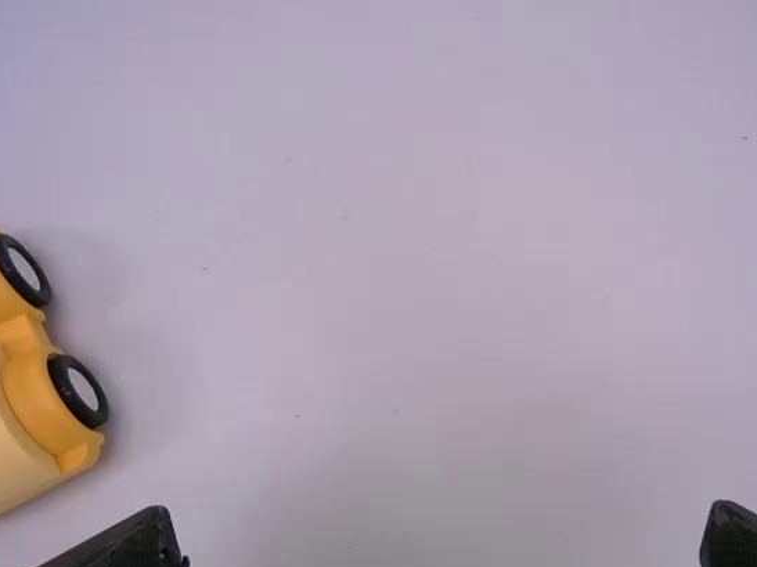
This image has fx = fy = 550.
[request] Give the depth of the yellow vehicle at 50,401 relative to the camera. Give it in cm.
[reply] Its depth is about 15.9 centimetres.
[request] I'm aiming for the yellow vehicle at 50,401: left or right from here?
[reply] Pretty sure it's left.
